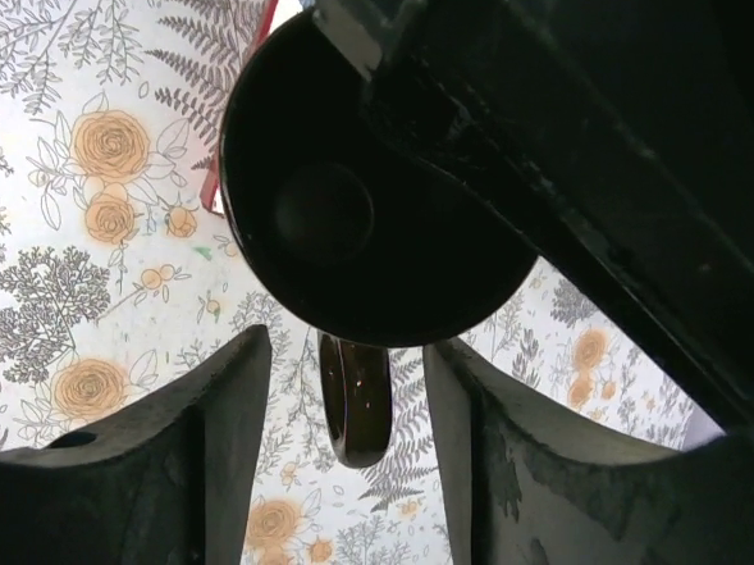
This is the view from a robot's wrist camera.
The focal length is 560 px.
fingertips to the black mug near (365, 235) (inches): 1.4
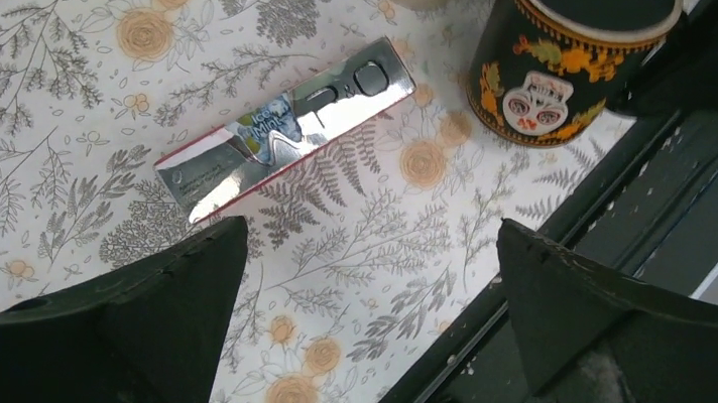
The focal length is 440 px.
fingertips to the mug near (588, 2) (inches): 7.7
